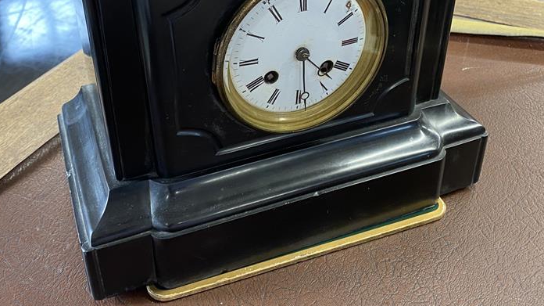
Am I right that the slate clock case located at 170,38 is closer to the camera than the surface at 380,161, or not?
yes
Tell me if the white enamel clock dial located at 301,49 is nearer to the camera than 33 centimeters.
no
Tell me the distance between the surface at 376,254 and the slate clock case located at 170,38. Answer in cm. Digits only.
21.2
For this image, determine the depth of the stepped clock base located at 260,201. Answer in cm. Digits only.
55.4
